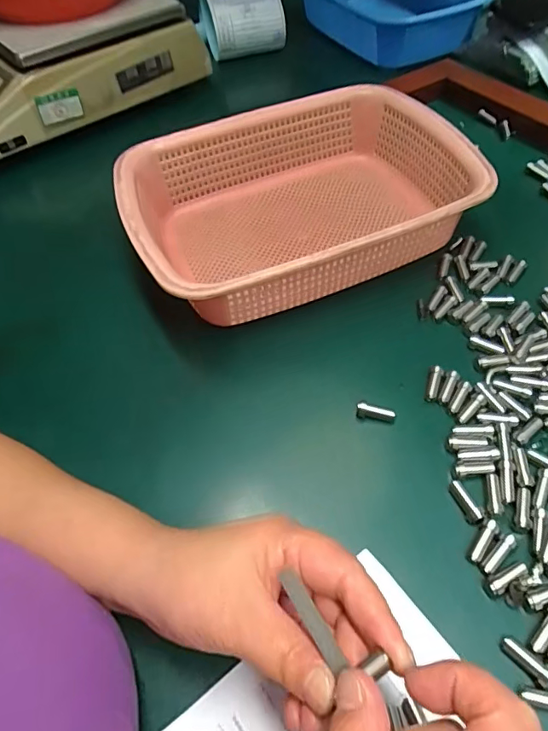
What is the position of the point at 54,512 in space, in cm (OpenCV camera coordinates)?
(-11.0, 7.3, 26.4)

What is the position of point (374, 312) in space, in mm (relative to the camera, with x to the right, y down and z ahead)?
(86, -46, 417)

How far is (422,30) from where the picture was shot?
64.8 centimetres

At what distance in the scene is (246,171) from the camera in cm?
51.0

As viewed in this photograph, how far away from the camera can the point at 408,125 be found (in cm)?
47.6

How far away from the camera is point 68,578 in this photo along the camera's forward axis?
253 millimetres

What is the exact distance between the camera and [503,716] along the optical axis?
0.528ft

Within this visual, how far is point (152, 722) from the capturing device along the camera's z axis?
265mm

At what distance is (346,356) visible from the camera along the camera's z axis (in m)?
0.387

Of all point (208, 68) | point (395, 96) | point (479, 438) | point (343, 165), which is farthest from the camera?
point (208, 68)

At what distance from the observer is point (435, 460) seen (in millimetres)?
336

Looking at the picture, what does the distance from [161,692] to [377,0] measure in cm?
103.6

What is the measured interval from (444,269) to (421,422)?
15.5 centimetres

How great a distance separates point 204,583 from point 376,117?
0.465 m

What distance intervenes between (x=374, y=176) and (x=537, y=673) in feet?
1.466

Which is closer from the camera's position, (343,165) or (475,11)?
(343,165)

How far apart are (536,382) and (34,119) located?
572 mm

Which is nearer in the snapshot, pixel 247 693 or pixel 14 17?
pixel 247 693

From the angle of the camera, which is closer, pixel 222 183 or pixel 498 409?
pixel 498 409

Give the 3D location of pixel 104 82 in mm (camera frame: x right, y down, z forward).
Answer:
(-204, -343, 591)

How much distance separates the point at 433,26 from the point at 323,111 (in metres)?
0.317

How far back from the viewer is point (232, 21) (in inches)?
26.60

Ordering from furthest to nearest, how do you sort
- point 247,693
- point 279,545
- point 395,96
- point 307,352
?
point 395,96 > point 307,352 > point 247,693 > point 279,545
